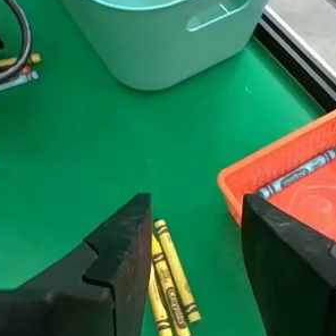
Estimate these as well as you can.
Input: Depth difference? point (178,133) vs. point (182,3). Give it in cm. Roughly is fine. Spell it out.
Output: nine centimetres
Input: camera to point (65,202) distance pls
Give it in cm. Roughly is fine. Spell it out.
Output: thirty centimetres
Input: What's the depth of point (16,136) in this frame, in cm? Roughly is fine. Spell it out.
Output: thirty-three centimetres
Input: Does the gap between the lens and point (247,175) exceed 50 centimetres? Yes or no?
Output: no
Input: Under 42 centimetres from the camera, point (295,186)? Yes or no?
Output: yes
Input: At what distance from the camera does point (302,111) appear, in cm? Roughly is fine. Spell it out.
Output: thirty-four centimetres
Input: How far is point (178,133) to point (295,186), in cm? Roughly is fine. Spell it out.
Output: eleven centimetres
